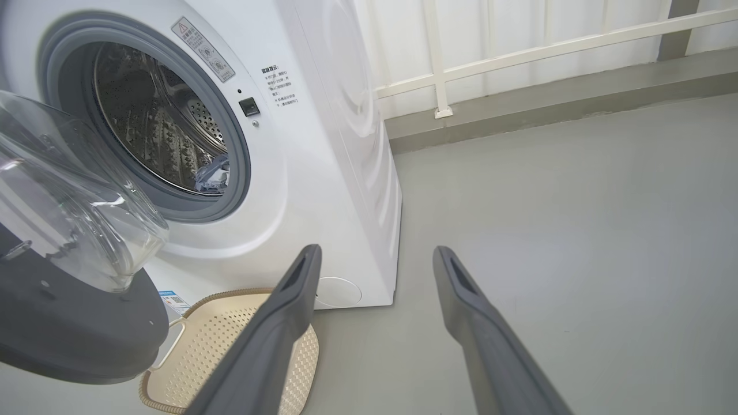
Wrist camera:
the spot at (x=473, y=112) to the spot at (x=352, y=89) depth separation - 0.538 m
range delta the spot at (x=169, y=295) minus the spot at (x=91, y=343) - 0.420 m
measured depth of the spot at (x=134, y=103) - 0.537 m
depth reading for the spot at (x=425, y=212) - 0.775 m
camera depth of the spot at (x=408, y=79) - 1.031 m
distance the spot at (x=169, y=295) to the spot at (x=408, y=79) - 0.981 m
